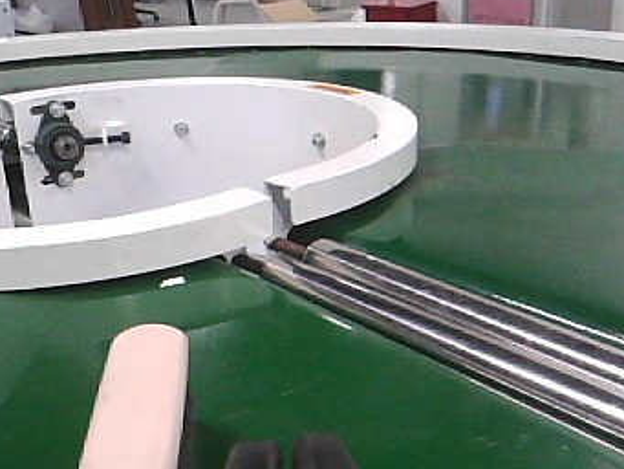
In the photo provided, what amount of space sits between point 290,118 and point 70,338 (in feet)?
1.982

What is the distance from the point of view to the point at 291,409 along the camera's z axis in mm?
478

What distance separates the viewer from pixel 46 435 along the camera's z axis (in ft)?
1.516

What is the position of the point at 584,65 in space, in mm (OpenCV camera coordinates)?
(409, -253, 1397)

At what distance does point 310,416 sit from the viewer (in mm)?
469

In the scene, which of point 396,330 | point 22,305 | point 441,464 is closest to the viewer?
point 441,464

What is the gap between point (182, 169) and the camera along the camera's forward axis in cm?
117.9

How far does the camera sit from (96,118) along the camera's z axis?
3.790ft

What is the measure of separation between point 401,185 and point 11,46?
3.289 feet

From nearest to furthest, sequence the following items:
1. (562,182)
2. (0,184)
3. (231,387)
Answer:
(231,387), (562,182), (0,184)

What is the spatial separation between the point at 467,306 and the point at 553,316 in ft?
0.176

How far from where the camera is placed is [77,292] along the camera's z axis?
62.8 cm

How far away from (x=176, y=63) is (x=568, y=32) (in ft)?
2.150

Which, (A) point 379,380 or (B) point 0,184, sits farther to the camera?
(B) point 0,184

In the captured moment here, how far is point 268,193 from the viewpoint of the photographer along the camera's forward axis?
71.9 cm

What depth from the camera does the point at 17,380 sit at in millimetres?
516

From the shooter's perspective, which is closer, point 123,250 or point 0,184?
point 123,250

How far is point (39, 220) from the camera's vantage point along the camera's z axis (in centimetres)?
114.4

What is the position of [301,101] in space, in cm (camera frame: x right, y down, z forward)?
(-1.3, -16.0, 110.6)

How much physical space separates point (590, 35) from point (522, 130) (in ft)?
1.656

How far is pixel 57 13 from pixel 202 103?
3.851 ft

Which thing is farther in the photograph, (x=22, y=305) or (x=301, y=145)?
(x=301, y=145)

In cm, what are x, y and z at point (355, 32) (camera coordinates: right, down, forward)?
(8.0, -36.3, 165.7)
